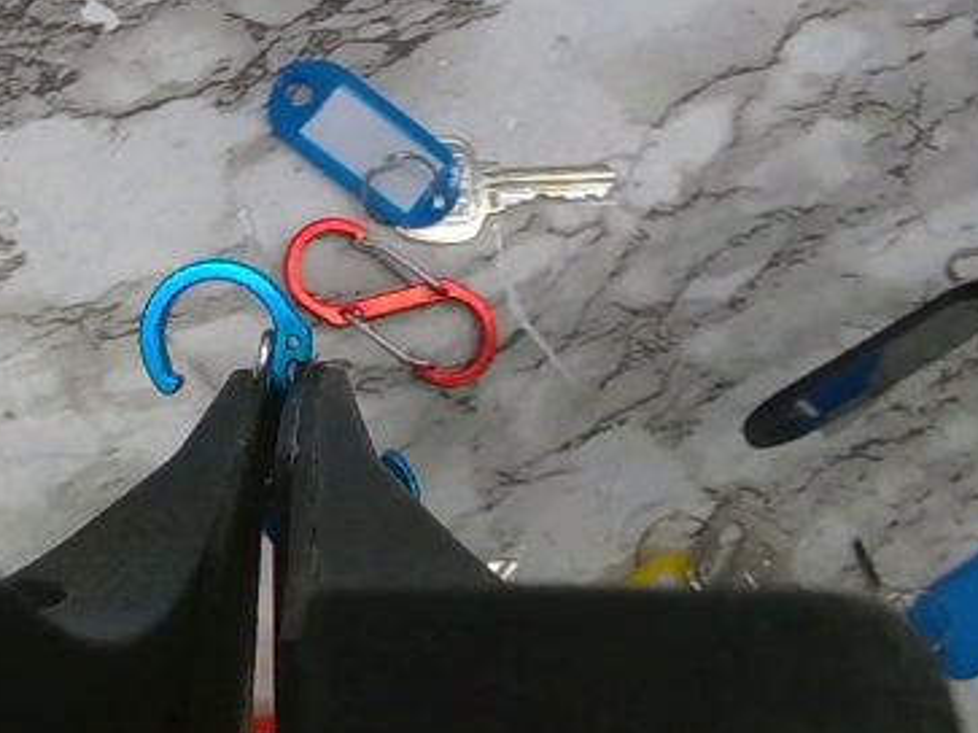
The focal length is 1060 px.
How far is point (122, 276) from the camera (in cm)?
23.0
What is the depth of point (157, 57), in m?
0.237
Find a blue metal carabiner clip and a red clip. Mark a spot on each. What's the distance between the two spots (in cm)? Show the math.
Blue metal carabiner clip: at (289, 354), depth ≈ 14.4 cm
Red clip: at (427, 289), depth ≈ 23.3 cm
Gap across the image ≈ 2.7 cm
Depth gap = 23.3 - 14.4 = 8.9 cm
Straight-line distance = √(gap across the image² + depth gap²) = √(2.7² + 8.9²) = 9.3 cm
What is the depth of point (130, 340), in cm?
22.9
